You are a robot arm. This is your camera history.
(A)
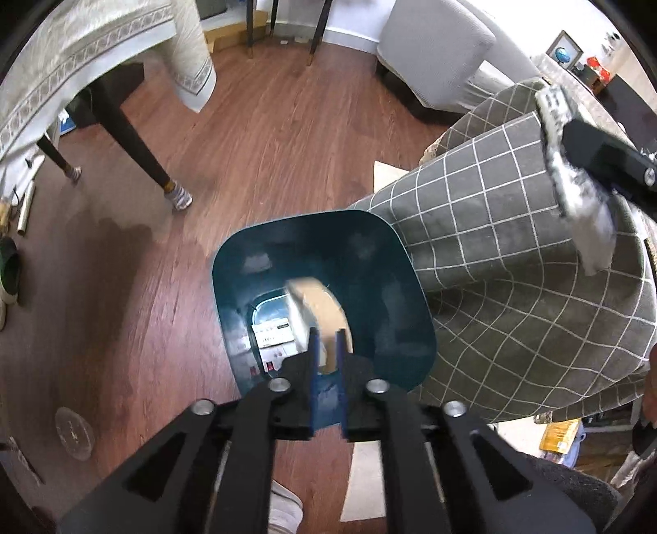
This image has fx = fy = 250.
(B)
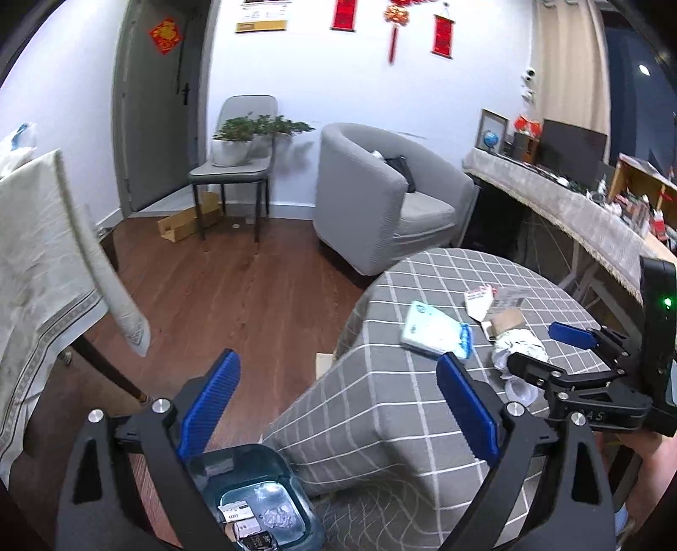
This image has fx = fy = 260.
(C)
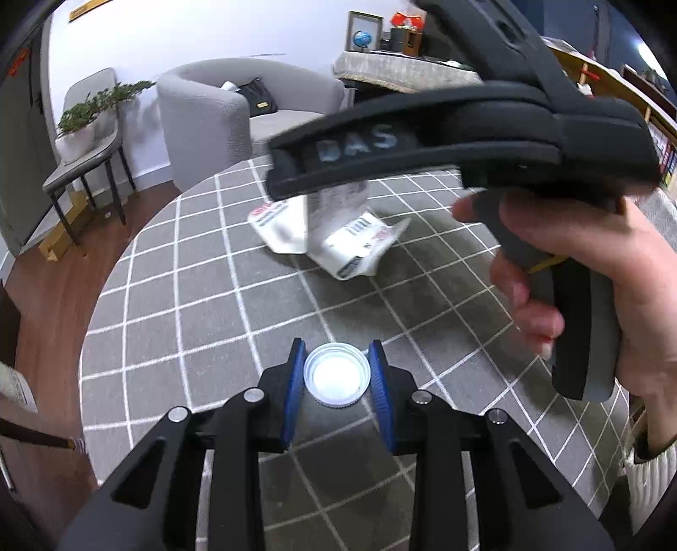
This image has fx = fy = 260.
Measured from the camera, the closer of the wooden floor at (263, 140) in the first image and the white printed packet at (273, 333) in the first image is the white printed packet.
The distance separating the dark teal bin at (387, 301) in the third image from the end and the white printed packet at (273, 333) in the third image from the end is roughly 24.4 cm.
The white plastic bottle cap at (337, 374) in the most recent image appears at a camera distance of 11.6 cm.
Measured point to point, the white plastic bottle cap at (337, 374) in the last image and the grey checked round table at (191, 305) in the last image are 9.3 cm apart.
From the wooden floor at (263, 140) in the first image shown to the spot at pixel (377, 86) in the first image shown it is 69.0 cm.
